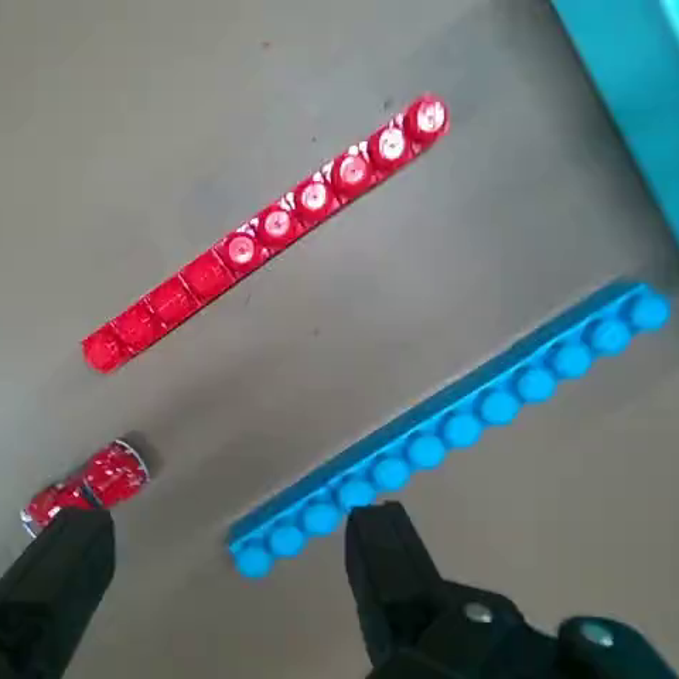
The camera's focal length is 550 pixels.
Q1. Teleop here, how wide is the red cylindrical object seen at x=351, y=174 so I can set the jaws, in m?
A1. 0.030 m.

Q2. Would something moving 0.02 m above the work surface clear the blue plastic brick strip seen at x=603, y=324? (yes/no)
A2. No.

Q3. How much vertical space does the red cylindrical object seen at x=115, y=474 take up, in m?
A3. 0.034 m.

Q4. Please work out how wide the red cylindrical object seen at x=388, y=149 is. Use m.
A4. 0.031 m.

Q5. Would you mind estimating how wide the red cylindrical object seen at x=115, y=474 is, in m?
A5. 0.045 m.

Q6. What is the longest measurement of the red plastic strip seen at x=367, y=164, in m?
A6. 0.310 m.

